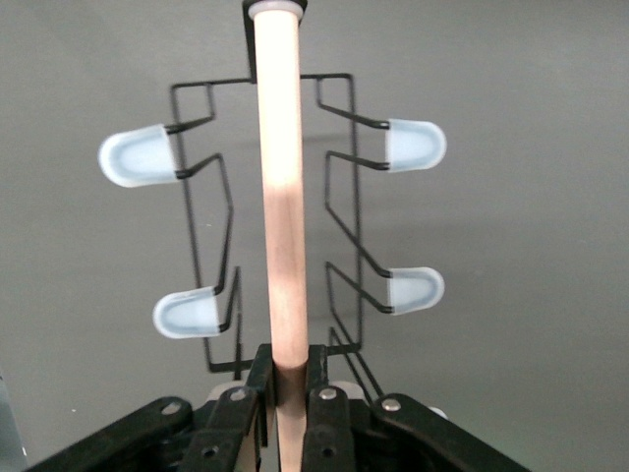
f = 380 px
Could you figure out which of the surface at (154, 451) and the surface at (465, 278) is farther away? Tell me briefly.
The surface at (465, 278) lies farther out.
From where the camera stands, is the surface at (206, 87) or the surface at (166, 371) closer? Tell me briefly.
That's the surface at (206, 87).
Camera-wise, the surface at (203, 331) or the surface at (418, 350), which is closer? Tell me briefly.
The surface at (203, 331).
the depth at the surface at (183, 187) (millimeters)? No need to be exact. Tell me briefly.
Depth: 505 mm.
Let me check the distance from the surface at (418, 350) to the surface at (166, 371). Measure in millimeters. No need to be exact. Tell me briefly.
roughly 385 mm
